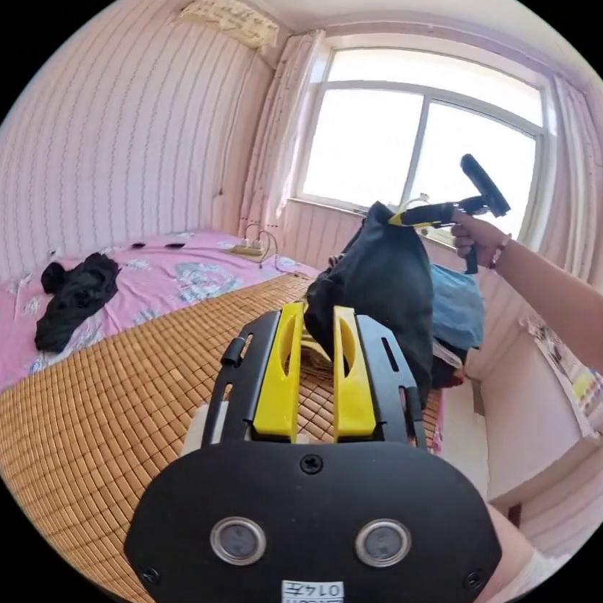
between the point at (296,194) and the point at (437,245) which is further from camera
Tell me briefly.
The point at (296,194).
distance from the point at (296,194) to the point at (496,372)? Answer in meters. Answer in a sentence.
It's about 2.350 metres.
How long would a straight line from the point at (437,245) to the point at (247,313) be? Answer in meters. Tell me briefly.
Close to 1.230 metres.
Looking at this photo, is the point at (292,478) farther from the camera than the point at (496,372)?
no
